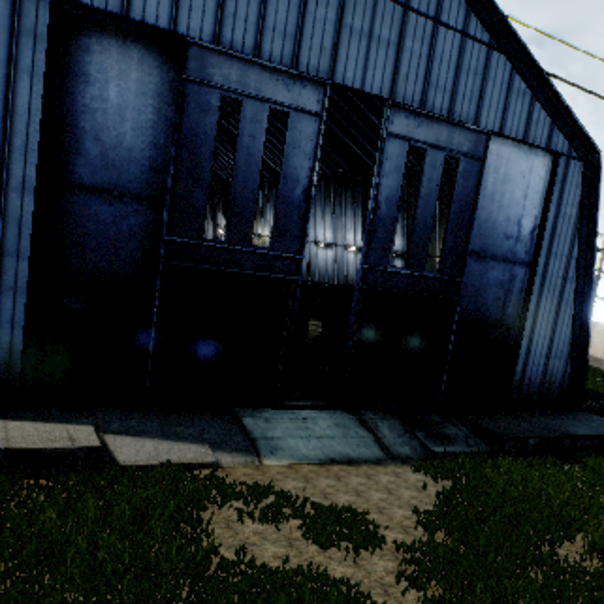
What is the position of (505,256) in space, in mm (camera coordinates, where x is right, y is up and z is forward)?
(8023, 1721, 24022)

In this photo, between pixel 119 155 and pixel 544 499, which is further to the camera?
pixel 119 155

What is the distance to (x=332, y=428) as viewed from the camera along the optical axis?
19228mm

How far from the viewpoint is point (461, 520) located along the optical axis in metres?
14.0

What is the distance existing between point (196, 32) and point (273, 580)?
1441cm

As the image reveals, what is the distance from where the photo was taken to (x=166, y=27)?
1693cm

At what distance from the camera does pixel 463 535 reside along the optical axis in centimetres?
1341

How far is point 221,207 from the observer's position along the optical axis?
215 feet

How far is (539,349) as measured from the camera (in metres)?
25.8

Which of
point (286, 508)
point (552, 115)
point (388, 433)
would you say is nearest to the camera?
point (286, 508)

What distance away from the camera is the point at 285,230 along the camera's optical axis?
1927 cm

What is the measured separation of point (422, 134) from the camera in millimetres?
21150

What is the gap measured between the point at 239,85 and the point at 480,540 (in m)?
13.8

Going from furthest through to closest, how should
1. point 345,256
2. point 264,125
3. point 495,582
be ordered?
point 345,256, point 264,125, point 495,582

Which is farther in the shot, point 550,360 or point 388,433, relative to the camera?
point 550,360

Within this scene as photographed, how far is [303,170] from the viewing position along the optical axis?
1927 centimetres

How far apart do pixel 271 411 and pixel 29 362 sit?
24.5 feet

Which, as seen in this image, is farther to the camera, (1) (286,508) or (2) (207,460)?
(2) (207,460)

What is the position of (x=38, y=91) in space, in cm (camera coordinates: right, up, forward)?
(-672, 532, 1569)

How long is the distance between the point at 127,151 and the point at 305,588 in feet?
41.7

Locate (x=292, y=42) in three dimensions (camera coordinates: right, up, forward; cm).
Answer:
(-29, 775, 1868)

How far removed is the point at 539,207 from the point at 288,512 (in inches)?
667

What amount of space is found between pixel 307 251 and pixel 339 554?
38014 mm
